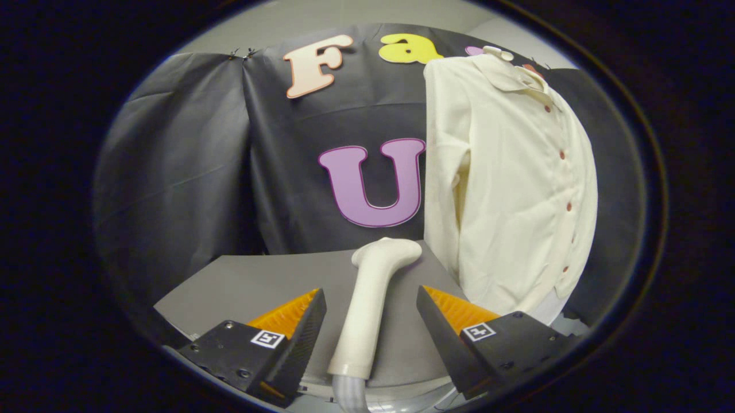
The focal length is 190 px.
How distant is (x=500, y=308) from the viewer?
0.203 metres

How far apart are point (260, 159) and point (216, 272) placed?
1.240 ft

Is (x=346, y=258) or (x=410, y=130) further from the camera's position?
(x=410, y=130)

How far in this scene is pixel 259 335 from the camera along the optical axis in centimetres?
6.1

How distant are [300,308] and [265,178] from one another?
499 millimetres

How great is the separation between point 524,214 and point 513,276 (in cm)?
10.3

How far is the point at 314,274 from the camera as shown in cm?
28.1

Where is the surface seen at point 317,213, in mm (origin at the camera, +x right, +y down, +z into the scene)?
(-169, -2, 572)

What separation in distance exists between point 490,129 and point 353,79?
0.482 m

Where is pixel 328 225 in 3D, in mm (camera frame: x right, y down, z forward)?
(-137, 40, 586)

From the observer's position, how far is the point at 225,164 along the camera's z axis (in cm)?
38.2

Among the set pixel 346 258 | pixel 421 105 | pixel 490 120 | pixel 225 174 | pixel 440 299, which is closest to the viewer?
pixel 440 299

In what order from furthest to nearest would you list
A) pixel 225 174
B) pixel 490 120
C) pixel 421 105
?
pixel 421 105 → pixel 225 174 → pixel 490 120

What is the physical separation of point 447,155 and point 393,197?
1.187 ft

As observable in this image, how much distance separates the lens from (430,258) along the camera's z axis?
0.892 ft

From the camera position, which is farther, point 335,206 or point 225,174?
point 335,206

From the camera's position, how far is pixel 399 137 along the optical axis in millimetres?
498

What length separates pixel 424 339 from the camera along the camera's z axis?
13.0 centimetres

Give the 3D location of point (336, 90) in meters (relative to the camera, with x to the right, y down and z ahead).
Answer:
(-0.104, -0.427, 0.444)

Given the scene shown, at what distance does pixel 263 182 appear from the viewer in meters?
0.480

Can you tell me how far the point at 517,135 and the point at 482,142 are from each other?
0.216 feet

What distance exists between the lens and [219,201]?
0.381 m

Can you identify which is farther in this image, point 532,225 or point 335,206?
point 335,206
